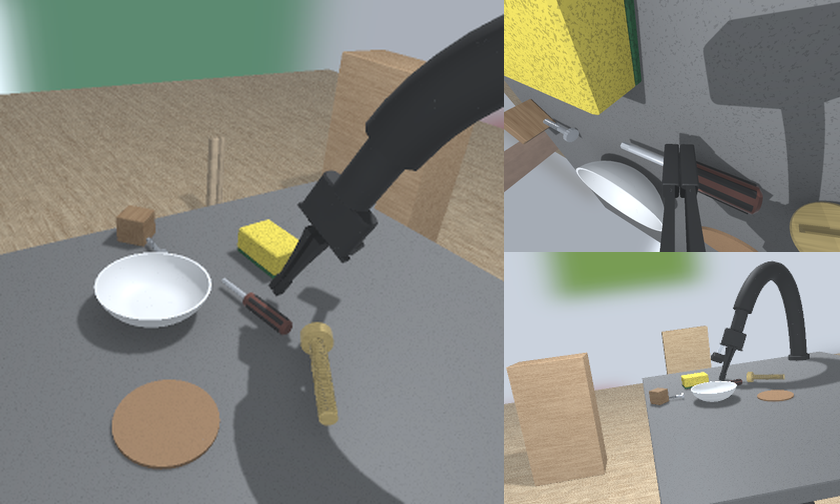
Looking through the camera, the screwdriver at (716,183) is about 113 millimetres away.
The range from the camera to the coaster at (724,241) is 226 millimetres.
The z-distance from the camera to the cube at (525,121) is 208 millimetres.
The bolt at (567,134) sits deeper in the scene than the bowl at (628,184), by 38 millimetres.
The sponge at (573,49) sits 55 millimetres from the camera.
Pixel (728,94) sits 81 millimetres from the camera.
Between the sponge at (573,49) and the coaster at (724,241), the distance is 284 millimetres.
